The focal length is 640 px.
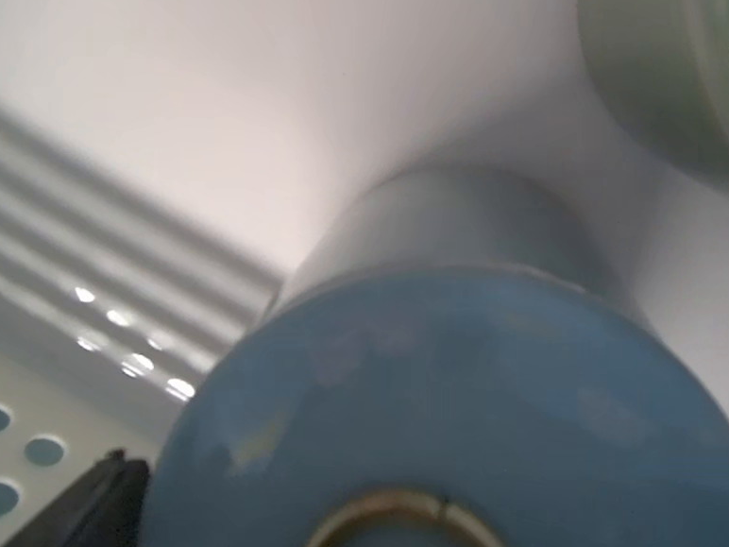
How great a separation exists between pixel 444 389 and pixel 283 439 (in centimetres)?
1.9

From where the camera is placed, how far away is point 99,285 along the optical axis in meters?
0.18

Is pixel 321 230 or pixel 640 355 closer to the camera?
pixel 640 355

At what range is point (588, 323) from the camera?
0.229ft

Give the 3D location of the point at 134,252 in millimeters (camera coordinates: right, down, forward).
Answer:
(-59, -7, 174)

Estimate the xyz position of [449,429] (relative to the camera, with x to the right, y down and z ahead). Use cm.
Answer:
(0.9, 1.5, 7.1)

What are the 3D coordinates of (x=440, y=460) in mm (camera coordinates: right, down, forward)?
(8, 18, 72)

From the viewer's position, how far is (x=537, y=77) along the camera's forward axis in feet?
0.48

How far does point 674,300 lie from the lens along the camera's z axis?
0.16m

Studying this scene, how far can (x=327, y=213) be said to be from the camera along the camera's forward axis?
0.538 feet

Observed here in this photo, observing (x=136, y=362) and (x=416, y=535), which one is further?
(x=136, y=362)

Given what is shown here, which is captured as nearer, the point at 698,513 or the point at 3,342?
the point at 698,513

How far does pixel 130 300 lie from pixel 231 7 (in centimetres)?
7.6

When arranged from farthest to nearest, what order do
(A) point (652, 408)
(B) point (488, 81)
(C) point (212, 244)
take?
1. (C) point (212, 244)
2. (B) point (488, 81)
3. (A) point (652, 408)

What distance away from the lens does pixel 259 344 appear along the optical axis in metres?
0.08

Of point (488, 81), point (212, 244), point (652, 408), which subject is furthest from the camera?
point (212, 244)

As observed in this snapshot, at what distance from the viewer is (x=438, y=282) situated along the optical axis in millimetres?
73

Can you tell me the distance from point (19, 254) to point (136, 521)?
11.3 cm

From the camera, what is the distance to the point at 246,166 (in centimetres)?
16.4

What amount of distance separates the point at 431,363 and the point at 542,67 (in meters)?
0.10

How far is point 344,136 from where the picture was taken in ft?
0.52

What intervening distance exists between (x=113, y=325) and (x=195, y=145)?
50mm
